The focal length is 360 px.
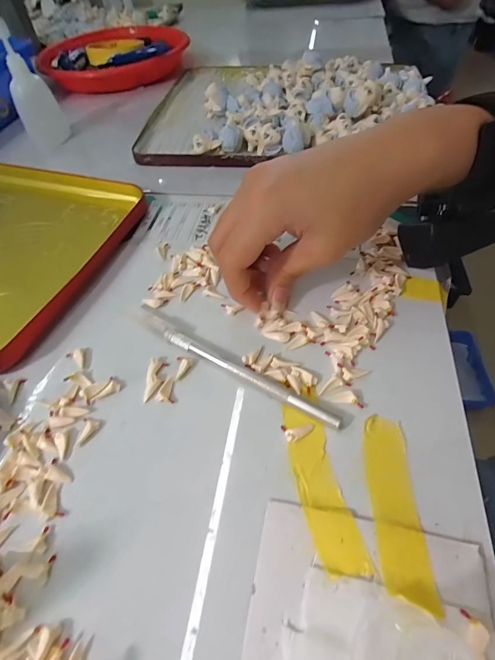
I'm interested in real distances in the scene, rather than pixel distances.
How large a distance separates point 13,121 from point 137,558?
443 mm

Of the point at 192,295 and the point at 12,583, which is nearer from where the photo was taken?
the point at 12,583

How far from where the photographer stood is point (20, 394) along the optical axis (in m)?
0.21

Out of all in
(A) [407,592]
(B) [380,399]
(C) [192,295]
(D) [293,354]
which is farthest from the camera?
(C) [192,295]

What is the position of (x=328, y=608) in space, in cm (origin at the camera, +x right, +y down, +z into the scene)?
(3.1, 10.7, 13.7)

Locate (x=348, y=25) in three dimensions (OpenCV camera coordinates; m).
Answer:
(0.188, -0.564, 0.661)

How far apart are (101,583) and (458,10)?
1357 millimetres

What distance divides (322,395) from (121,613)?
0.434ft

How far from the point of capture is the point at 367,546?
0.15 meters

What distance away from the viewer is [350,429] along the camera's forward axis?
0.18m

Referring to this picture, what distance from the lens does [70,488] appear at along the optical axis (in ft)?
0.58

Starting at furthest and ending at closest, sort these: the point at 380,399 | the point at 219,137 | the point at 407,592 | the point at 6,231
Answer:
the point at 219,137
the point at 6,231
the point at 380,399
the point at 407,592

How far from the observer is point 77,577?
0.15 m

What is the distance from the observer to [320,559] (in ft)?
0.49

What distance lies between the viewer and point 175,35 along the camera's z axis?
548 millimetres

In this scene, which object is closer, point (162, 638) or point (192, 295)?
point (162, 638)

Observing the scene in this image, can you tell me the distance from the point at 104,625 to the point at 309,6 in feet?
3.11

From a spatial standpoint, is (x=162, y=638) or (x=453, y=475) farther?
(x=453, y=475)

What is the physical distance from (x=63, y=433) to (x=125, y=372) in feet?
0.15

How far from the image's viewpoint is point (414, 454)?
0.18 meters

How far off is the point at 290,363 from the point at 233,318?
0.05m

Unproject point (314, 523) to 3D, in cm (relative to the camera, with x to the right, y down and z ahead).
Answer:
(3.0, 8.6, 15.8)

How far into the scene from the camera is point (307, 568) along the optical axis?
0.482ft
